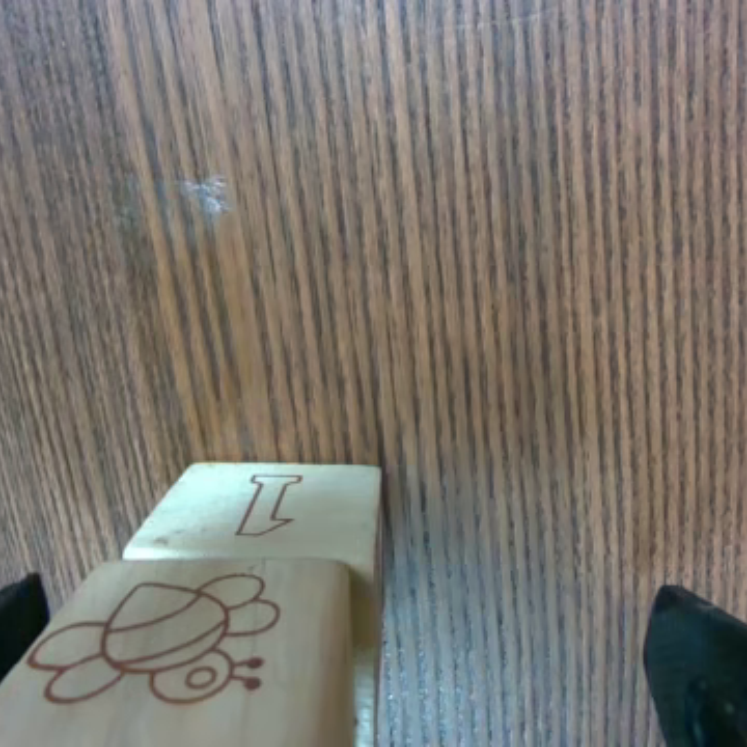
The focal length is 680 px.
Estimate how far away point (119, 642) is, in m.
0.063
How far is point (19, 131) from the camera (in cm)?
9.8
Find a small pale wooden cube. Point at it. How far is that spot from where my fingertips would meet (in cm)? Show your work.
Where the fingertips would meet: pixel (345, 618), depth ≈ 9.5 cm
Small pale wooden cube: pixel (194, 650), depth ≈ 6.1 cm
Ahead = object depth - fingertip depth = 6.1 - 9.5 = -3.4 cm
Right of the fingertips ≈ -1.4 cm
Down from the fingertips ≈ -0.9 cm
Distance = sqrt(ahead^2 + right^2 + down^2) = sqrt((-3.4)^2 + (-1.4)^2 + (-0.9)^2) = 3.8 cm
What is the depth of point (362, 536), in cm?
8.3
